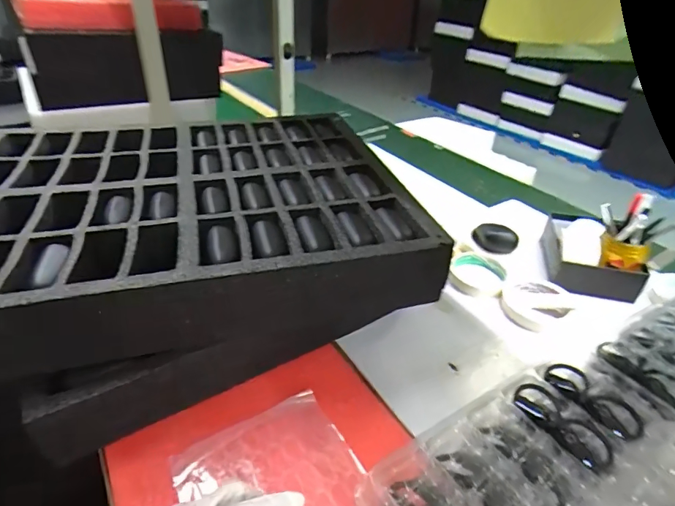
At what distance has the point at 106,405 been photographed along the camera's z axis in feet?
1.28

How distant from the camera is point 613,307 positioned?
1.965 feet

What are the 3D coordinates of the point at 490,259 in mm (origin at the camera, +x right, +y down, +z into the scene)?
(242, 11, 684)

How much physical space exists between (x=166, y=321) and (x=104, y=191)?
22.7 cm

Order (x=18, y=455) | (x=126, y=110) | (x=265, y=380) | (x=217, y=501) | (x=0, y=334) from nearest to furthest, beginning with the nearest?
1. (x=217, y=501)
2. (x=0, y=334)
3. (x=265, y=380)
4. (x=18, y=455)
5. (x=126, y=110)

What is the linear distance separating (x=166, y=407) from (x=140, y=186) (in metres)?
0.27

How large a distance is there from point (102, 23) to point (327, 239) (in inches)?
42.32

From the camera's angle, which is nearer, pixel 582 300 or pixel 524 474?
pixel 524 474

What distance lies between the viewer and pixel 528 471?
1.143ft

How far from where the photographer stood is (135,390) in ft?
1.32

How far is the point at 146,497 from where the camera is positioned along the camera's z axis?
1.247ft

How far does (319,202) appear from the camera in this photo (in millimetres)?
513

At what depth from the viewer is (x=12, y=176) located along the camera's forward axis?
1.832ft

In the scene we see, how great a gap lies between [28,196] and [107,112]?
2.564 feet

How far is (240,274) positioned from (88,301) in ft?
0.42

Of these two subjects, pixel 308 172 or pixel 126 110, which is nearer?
pixel 308 172

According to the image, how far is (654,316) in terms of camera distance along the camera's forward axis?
47.5 centimetres

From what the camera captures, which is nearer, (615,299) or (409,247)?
(409,247)

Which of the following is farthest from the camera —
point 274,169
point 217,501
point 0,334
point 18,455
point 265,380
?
point 18,455

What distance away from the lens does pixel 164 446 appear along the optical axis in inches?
16.34

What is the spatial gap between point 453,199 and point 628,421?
58.2 cm

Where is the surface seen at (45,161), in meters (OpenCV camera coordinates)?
(-0.400, -0.125, 0.591)

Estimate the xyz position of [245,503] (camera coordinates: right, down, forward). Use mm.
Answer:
(-68, 185, 318)
